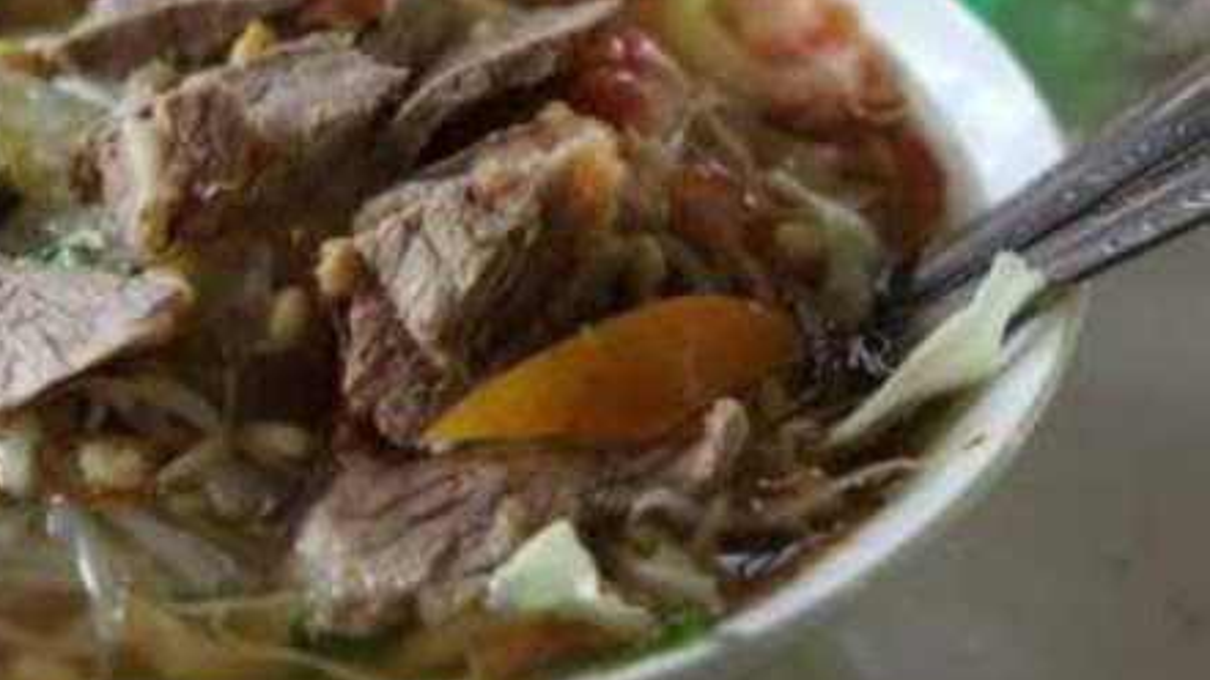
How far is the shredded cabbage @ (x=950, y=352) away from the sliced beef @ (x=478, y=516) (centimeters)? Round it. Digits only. 6
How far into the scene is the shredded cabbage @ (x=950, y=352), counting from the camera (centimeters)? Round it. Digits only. 42
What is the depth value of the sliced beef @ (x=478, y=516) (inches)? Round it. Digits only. 16
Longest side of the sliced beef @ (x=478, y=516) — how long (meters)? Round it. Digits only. 0.05
